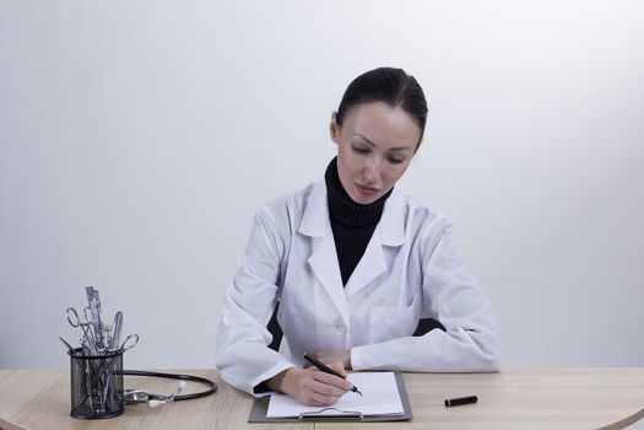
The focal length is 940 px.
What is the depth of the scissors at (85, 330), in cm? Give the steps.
Opposite edges: (73, 308), (91, 354)
Real span across the line of sight ≈ 9.0 cm
Span in pixels = sqrt((91 - 73)^2 + (354 - 308)^2) = 49 px
Distance from the camera = focal length * real span / span in pixels = 940 * 9.0 / 49 = 172.7 cm
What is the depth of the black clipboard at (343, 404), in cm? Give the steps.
Opposite edges: (253, 399), (407, 397)
Real span across the line of sight ≈ 27.4 cm
Span in pixels = sqrt((407 - 253)^2 + (399 - 397)^2) = 154 px
Distance from the camera = focal length * real span / span in pixels = 940 * 27.4 / 154 = 167.2 cm
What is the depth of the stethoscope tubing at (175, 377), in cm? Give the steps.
Opposite edges: (123, 374), (215, 383)
Real span across the line of sight ≈ 19.5 cm
Span in pixels = sqrt((215 - 123)^2 + (383 - 374)^2) = 92 px
Distance from the camera = focal length * real span / span in pixels = 940 * 19.5 / 92 = 199.2 cm
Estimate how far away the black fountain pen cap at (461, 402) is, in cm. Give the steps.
Opposite edges: (444, 404), (478, 398)
Real span across the line of sight ≈ 6.4 cm
Span in pixels = sqrt((478 - 444)^2 + (404 - 398)^2) = 35 px
Distance from the camera = focal length * real span / span in pixels = 940 * 6.4 / 35 = 171.9 cm
